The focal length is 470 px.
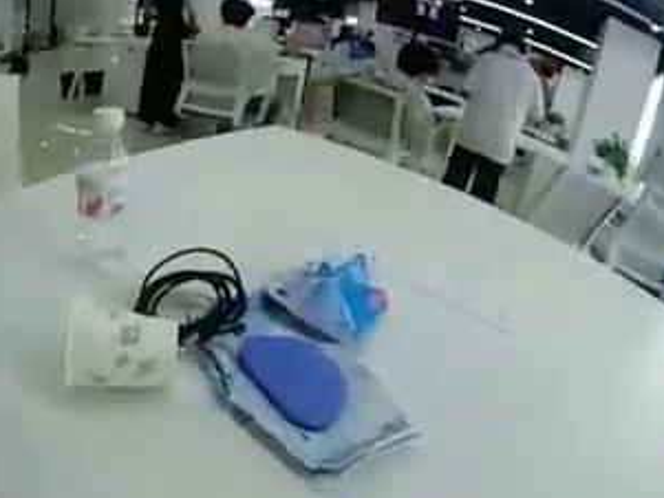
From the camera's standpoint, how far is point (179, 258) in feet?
1.746

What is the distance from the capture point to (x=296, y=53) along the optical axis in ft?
12.108

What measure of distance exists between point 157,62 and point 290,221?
341.9 cm

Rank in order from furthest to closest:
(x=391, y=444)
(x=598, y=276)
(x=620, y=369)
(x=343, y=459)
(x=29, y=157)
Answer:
(x=29, y=157) > (x=598, y=276) > (x=620, y=369) > (x=391, y=444) > (x=343, y=459)

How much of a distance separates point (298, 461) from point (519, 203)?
314.7 centimetres

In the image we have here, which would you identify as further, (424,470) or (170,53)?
(170,53)

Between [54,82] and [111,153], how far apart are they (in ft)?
18.004

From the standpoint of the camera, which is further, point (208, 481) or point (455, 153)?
point (455, 153)

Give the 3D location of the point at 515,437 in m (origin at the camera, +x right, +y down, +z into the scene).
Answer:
(0.187, 0.172, 0.406)

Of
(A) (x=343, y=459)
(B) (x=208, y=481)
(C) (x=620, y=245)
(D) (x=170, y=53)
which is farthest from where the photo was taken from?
(D) (x=170, y=53)

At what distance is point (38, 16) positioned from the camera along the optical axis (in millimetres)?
4680

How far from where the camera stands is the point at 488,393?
1.500 feet

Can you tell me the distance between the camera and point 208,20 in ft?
10.606

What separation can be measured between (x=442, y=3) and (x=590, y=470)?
326.8 centimetres

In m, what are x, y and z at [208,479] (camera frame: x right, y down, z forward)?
(-0.082, 0.157, 0.282)

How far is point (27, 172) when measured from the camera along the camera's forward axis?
2.572m

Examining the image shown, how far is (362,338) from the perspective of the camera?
19.03 inches

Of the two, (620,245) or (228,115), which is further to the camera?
(228,115)

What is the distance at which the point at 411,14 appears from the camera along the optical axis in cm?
305.2

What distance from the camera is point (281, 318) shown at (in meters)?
0.453

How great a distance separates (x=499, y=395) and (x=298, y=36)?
375.2 centimetres

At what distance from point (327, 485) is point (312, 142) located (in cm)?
99.9

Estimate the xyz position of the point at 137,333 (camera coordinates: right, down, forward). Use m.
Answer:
(-0.143, 0.061, 0.319)
